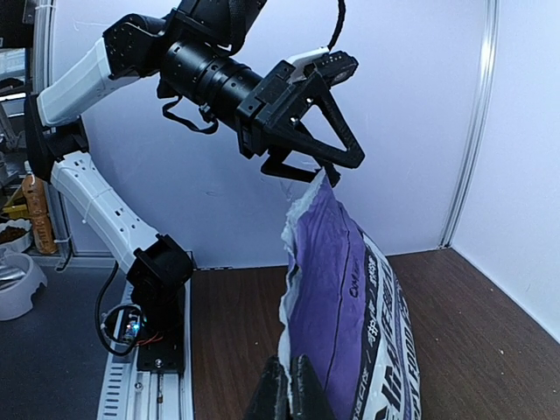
nearer the camera, point 157,404 or point 99,200:
point 157,404
point 87,297 z-depth:
450 mm
Euclidean point 71,62–point 233,76:
425 mm
point 71,62 observed depth:
409 mm
